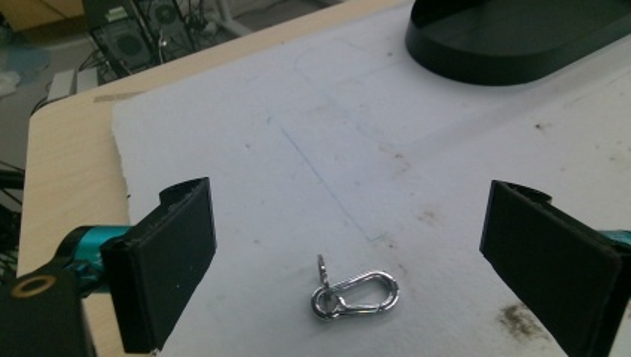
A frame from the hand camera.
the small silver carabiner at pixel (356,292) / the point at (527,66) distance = 239 millimetres
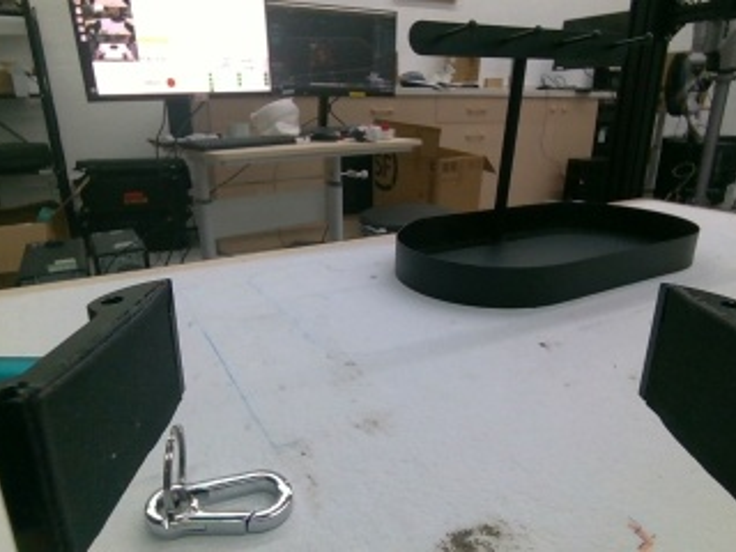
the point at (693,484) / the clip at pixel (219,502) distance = 175 millimetres
